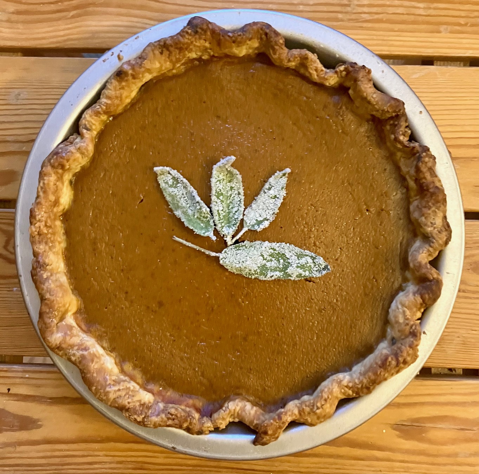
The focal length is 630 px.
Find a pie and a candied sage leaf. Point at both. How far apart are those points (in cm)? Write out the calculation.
Pie: at (185, 293), depth ≈ 36.1 cm
Candied sage leaf: at (272, 261), depth ≈ 35.5 cm
Difference across the image ≈ 5.2 cm
Depth difference = 36.1 - 35.5 = 0.6 cm
Total distance = √(difference across the image² + depth difference²) = √(5.2² + 0.6²) = 5.2 cm
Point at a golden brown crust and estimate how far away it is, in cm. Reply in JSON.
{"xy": [234, 408], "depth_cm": 34.8}
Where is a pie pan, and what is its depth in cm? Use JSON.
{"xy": [330, 56], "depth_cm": 37.1}
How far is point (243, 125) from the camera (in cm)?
36.6
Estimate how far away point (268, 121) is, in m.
0.37
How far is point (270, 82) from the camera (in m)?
0.37
